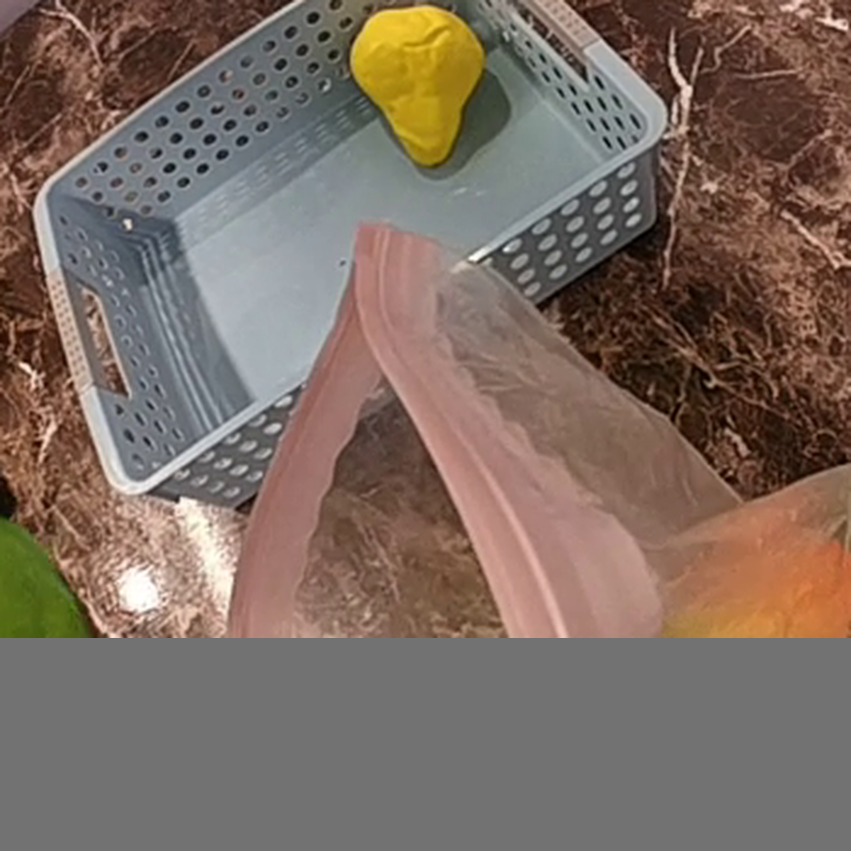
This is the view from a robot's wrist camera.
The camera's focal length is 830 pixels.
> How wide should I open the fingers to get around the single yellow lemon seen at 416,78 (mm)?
68 millimetres.
